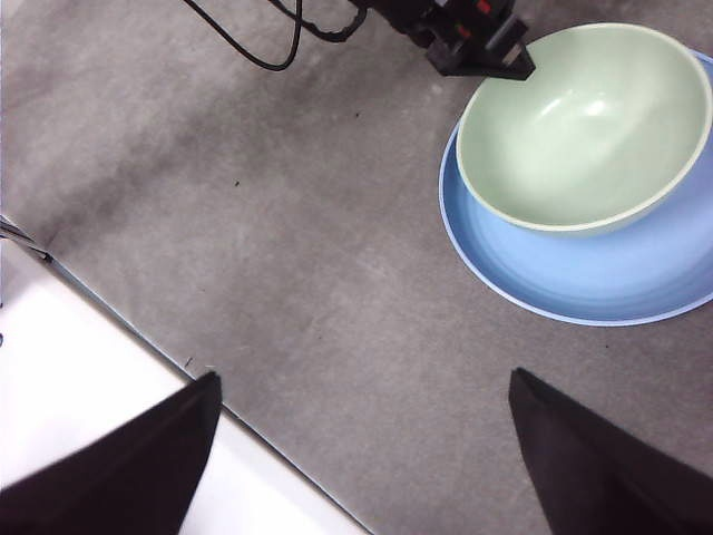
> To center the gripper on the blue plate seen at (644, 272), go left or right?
Right.
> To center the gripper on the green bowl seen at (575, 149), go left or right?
Right.
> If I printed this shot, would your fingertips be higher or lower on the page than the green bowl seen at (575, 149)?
Lower.
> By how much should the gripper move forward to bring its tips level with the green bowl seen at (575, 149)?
253 millimetres.
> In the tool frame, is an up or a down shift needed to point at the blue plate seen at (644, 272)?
Down.
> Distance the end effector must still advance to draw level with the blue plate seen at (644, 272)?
185 millimetres.
